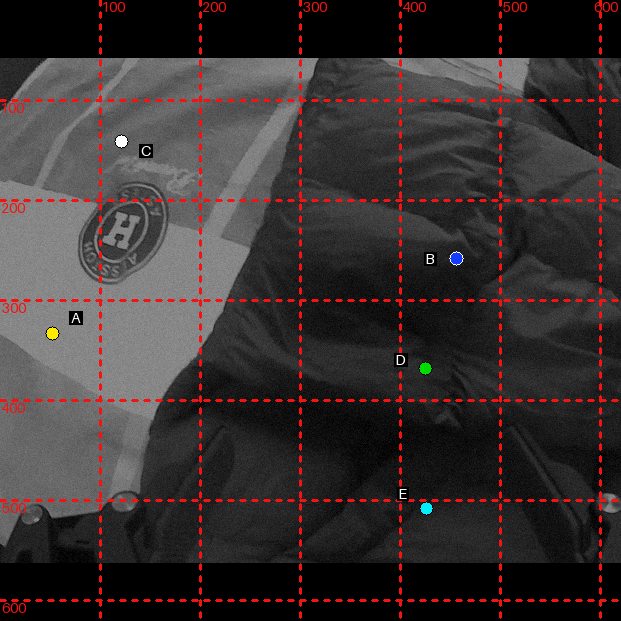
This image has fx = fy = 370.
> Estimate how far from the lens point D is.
170 millimetres
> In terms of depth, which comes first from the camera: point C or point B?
point B
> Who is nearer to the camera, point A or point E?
point E
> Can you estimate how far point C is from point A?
164 millimetres
